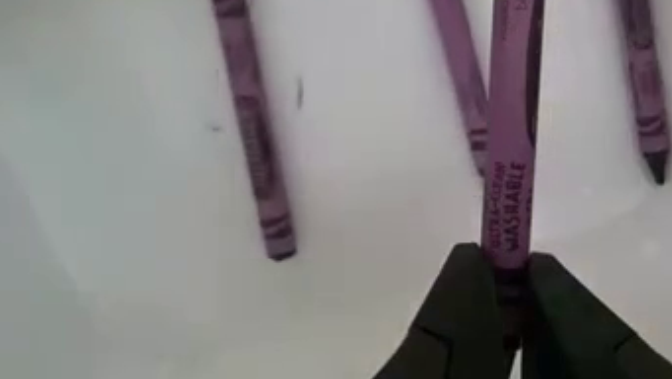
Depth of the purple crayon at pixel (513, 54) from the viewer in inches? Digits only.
3.7

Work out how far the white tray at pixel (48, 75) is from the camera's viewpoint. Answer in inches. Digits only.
6.9

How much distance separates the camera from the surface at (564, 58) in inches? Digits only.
6.6

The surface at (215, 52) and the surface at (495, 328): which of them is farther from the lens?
surface at (215, 52)

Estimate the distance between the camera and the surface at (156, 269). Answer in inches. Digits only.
7.5

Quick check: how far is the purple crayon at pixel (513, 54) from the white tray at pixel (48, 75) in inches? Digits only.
5.0

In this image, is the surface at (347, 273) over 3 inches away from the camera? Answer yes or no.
yes

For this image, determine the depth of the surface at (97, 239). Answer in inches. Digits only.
7.4

